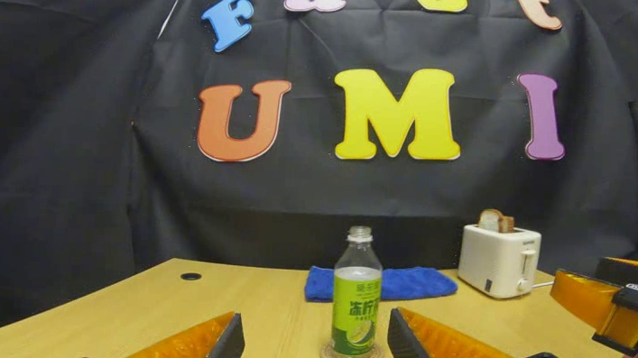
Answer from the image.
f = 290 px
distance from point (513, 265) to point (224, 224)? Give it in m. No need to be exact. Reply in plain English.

Straight-line distance, point (513, 265) to point (224, 224): 0.69 m.

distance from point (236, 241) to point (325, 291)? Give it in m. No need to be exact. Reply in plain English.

Straight-line distance, point (236, 241) to point (325, 291): 0.31 m.

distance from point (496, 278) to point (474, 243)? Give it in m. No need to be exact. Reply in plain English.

Straight-line distance, point (496, 278) to point (474, 243): 0.12 m.

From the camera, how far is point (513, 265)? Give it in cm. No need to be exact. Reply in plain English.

The camera is separated from point (513, 265) by 44 cm.

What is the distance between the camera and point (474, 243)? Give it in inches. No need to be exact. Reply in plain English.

The camera is separated from point (474, 243) by 22 in.

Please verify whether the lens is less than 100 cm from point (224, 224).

yes

